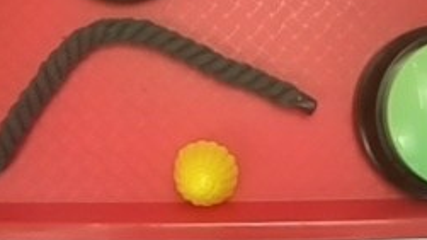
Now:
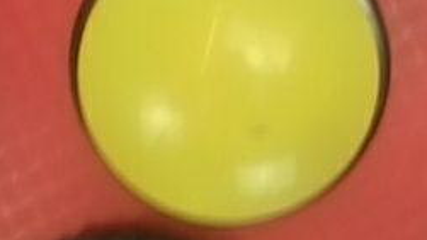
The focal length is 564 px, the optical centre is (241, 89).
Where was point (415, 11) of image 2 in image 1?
out of view
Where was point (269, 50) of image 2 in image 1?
out of view
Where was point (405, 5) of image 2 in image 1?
out of view
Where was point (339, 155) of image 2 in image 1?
out of view
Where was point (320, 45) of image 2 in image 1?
out of view
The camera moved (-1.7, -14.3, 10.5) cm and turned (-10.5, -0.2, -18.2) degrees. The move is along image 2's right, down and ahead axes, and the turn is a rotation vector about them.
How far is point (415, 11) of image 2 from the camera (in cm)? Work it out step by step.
Match in image 1: out of view, so can't triangulate
Depth by eye ≈ 15.8 cm
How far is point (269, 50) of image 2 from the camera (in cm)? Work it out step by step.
Match in image 1: out of view, so can't triangulate
Depth by eye ≈ 12.6 cm
